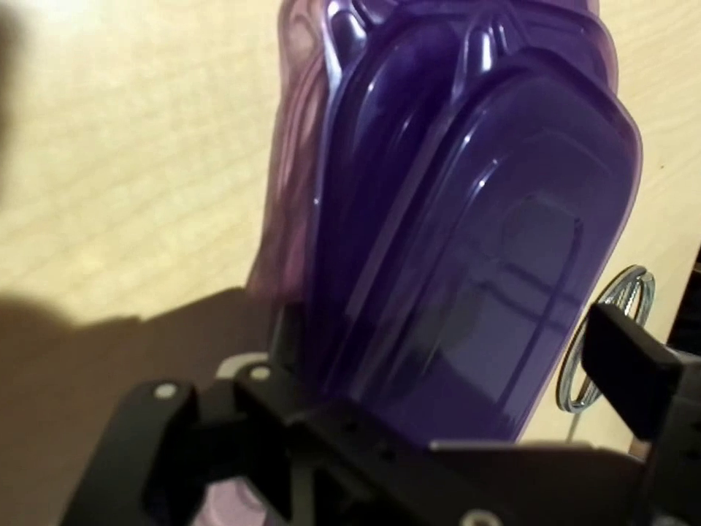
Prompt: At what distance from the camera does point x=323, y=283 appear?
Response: 0.167 meters.

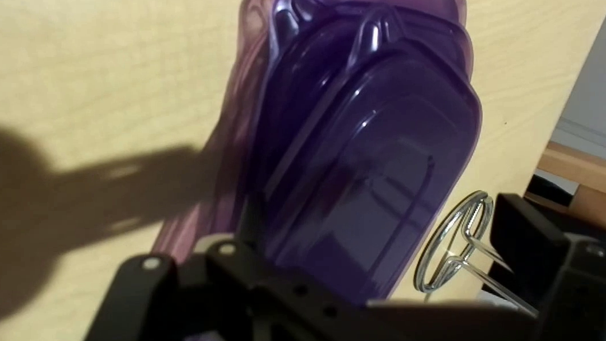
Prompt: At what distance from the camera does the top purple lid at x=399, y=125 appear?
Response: 0.226 meters.

